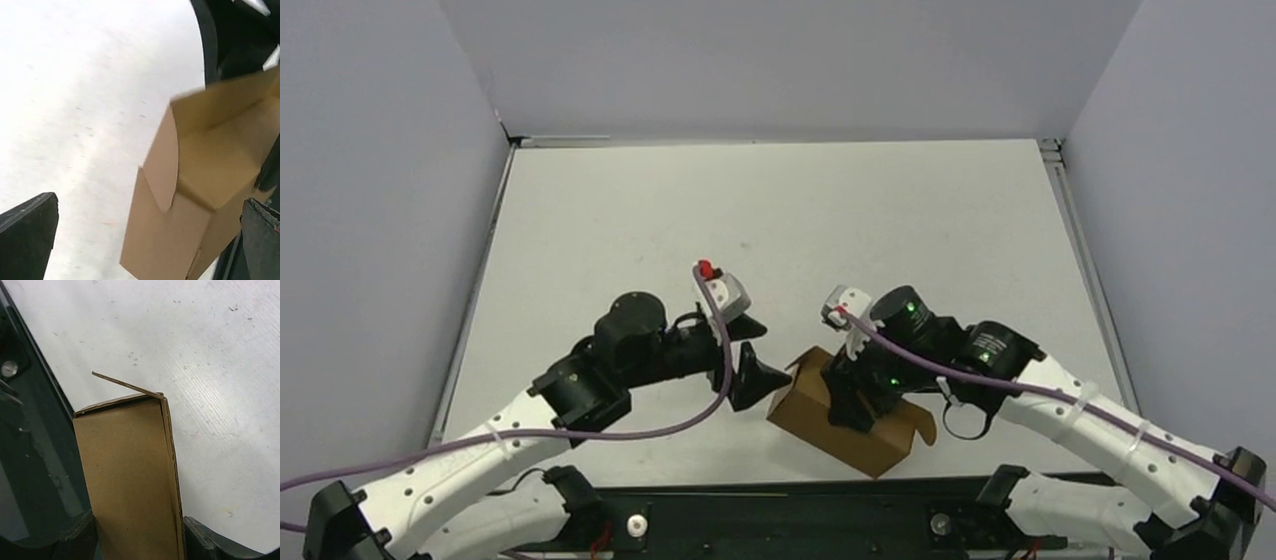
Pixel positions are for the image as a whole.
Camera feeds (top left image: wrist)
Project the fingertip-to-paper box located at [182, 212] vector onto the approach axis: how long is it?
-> 1.9 cm
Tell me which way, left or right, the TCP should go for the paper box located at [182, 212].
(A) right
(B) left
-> A
